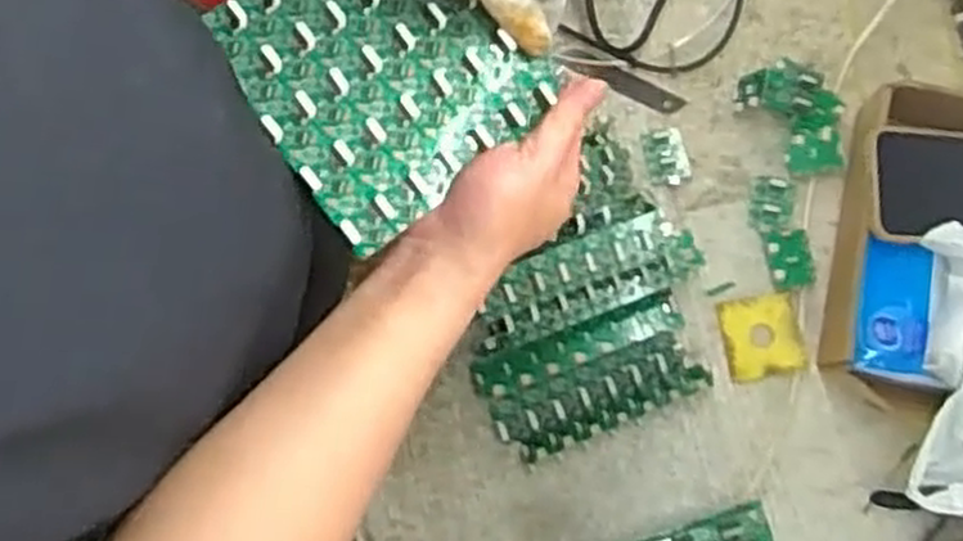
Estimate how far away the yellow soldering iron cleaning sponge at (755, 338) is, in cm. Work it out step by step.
Endpoints: (747, 296), (765, 378)
Actual span ≈ 6.0 cm
Apparent span = √((765 - 747)² + (378 - 296)²) = 84 px
Focal length ≈ 990 px
Distance = focal length · actual span / apparent span = 990 · 6.0 / 84 = 70.7 cm
